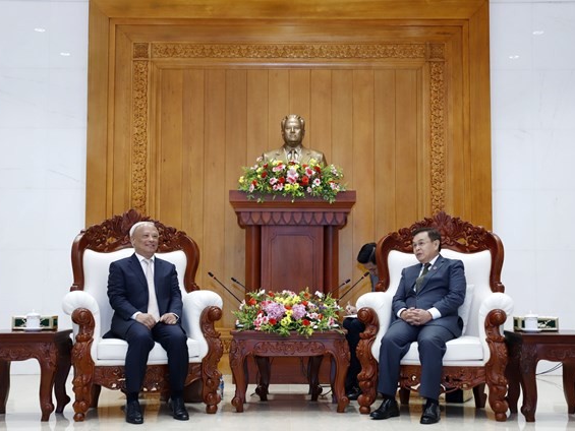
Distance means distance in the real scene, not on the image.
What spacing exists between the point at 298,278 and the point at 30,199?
273 cm

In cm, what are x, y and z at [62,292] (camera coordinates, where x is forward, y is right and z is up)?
(733, -207, -71)

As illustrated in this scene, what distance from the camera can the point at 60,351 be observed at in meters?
5.02

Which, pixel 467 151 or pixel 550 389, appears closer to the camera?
pixel 550 389

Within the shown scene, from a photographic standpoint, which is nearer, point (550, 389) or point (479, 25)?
point (550, 389)

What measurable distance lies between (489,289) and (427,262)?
49cm

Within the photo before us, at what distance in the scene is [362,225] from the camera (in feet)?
24.6

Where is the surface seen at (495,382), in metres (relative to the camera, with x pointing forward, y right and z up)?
(4.85, 1.26, -1.02)

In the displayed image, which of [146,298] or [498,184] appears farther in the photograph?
[498,184]

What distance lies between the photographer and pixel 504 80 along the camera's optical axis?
7.51 meters

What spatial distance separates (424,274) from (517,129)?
2.77 metres

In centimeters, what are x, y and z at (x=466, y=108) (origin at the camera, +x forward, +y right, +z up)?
(748, 168, 101)

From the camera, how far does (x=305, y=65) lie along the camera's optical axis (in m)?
7.59

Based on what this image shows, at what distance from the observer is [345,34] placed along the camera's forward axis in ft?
24.8

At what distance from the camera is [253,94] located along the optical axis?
758 centimetres

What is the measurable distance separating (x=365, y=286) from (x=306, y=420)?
288 cm

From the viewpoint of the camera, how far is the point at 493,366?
490cm

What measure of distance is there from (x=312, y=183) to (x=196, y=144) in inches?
62.0

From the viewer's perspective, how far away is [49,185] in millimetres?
7396

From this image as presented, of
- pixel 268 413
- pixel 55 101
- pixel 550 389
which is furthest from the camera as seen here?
pixel 55 101

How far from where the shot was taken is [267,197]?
21.2 feet

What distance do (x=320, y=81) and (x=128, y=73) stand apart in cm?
181

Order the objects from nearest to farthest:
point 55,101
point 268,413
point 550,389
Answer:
point 268,413, point 550,389, point 55,101
